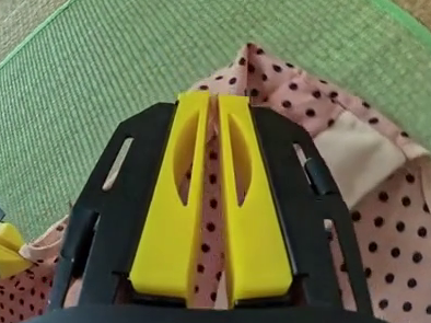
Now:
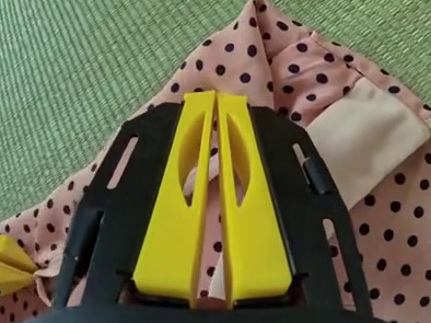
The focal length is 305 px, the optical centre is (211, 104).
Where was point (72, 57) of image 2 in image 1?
[103, 95]
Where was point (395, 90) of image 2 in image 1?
[374, 121]
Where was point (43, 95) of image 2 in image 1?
[79, 128]
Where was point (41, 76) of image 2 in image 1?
[76, 111]
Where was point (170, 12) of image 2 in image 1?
[185, 55]
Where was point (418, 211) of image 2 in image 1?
[400, 226]
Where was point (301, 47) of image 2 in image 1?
[292, 86]
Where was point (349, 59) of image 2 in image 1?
[334, 95]
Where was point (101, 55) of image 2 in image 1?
[128, 93]
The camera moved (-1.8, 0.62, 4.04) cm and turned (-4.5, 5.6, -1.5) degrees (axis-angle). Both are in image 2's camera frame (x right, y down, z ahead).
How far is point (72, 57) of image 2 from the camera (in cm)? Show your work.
Match in image 1: (103, 95)
Lens distortion: too large to triangulate
Estimated depth: about 27.6 cm
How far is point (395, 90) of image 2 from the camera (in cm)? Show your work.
Match in image 1: (374, 121)
Lens distortion: too large to triangulate
Estimated depth: about 17.7 cm
